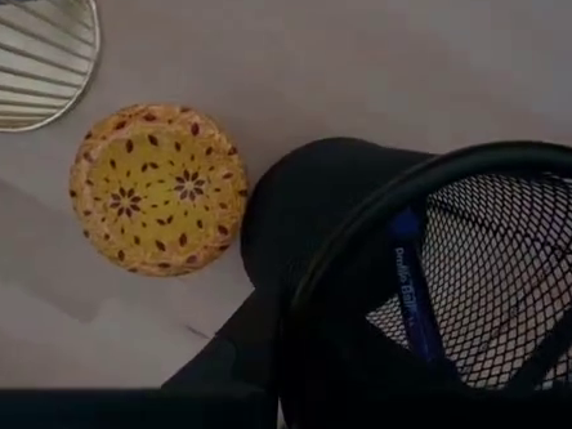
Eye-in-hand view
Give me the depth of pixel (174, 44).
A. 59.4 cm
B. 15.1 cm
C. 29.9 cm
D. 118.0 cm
C
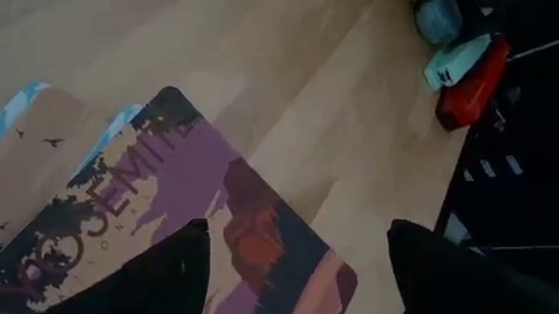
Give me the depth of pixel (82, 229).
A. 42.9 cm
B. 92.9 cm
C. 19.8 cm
C
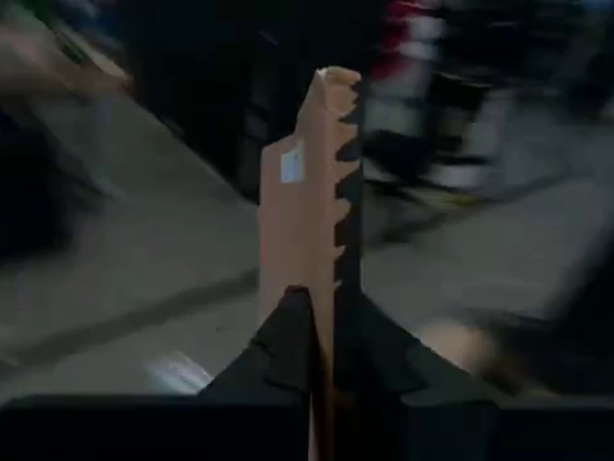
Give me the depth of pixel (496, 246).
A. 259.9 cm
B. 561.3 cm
A
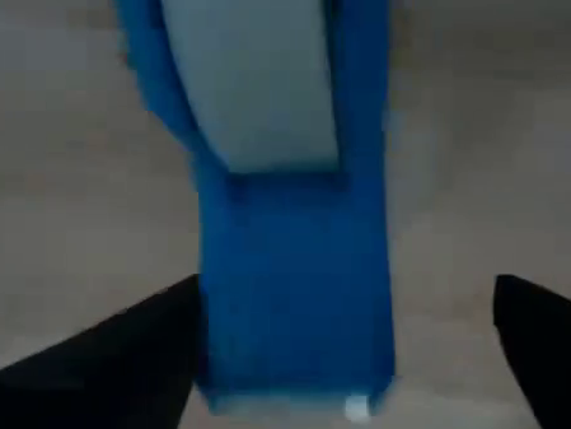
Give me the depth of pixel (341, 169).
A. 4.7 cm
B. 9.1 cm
B
